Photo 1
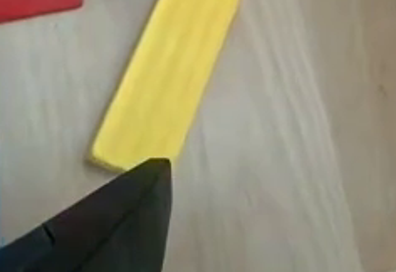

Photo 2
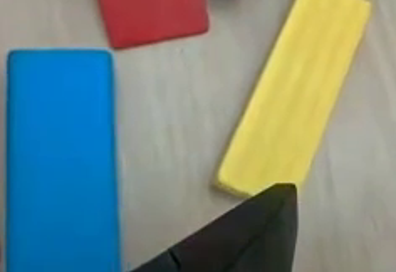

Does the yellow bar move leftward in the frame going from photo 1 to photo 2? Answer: No
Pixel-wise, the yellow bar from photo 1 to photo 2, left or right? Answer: Right
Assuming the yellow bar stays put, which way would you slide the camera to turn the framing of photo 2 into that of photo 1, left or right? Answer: Right
